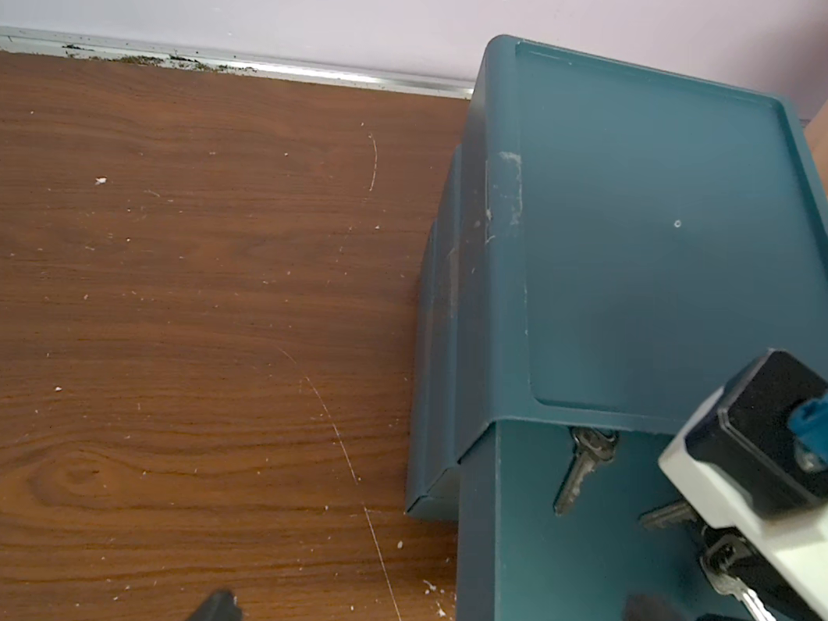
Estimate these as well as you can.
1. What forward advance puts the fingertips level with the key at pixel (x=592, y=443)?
10.4 cm more.
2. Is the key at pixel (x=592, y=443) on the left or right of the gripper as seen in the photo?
For the key at pixel (x=592, y=443), it's right.
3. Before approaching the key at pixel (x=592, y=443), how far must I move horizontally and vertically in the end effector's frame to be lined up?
Shift 6.6 cm to the right and 5.5 cm down.
